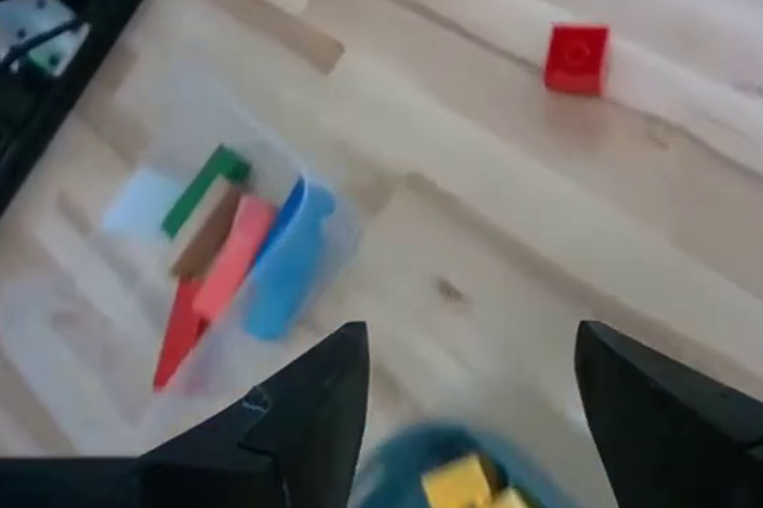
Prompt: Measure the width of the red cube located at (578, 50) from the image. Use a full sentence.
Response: For the red cube located at (578, 50), the width is 3.3 cm.

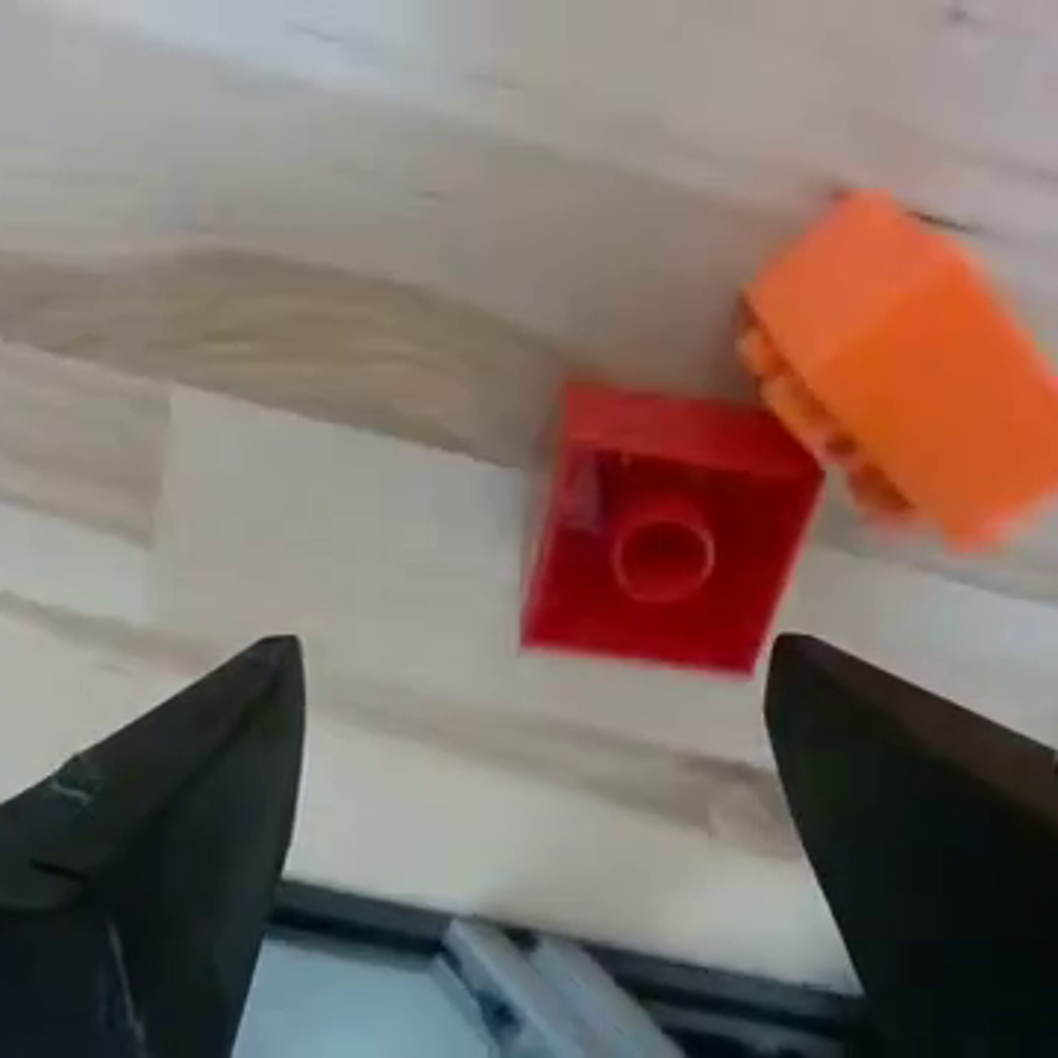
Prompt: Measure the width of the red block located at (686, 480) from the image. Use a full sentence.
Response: For the red block located at (686, 480), the width is 3.2 cm.

